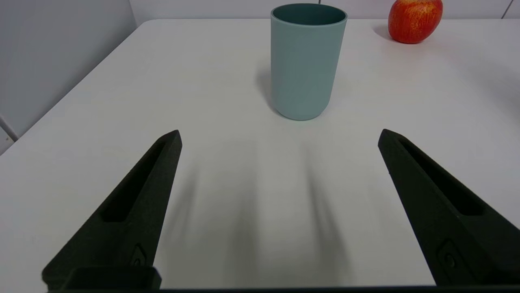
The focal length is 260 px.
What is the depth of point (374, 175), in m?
0.232
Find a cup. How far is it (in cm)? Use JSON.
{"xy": [308, 60], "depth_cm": 24.0}
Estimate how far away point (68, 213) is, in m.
0.204
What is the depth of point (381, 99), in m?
0.326
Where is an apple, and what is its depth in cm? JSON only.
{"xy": [414, 19], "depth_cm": 42.5}
